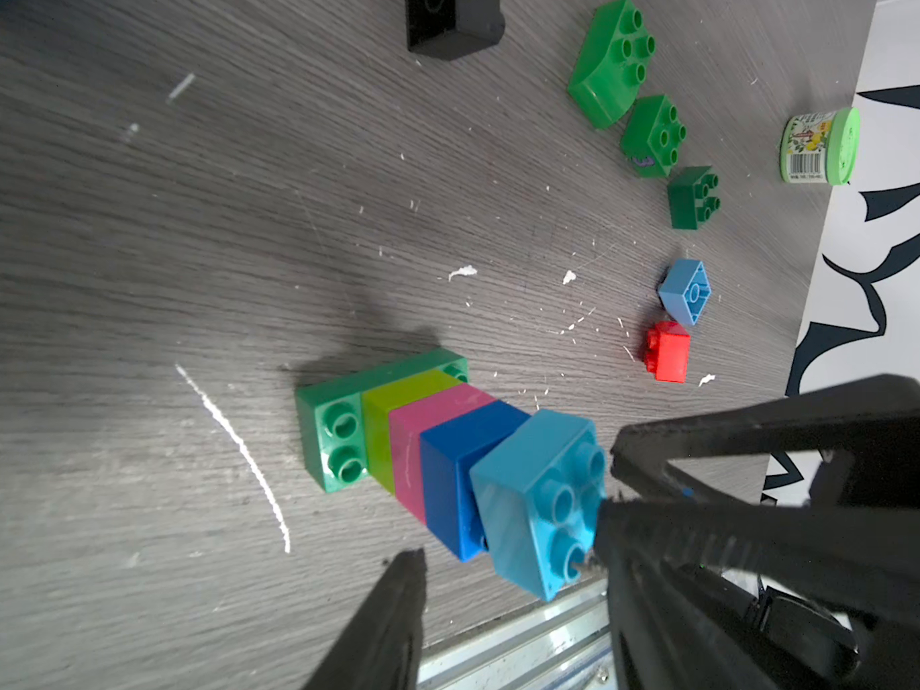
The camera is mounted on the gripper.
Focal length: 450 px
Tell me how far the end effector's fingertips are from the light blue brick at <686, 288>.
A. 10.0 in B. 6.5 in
A.
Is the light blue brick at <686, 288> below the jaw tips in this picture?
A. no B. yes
A.
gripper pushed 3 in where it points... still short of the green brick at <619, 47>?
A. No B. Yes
B.
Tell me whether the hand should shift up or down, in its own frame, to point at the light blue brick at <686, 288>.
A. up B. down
B.
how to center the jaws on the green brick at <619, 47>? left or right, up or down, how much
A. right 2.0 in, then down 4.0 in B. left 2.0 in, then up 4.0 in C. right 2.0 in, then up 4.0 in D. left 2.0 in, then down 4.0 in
C.
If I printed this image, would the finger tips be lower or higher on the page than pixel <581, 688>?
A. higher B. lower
A.
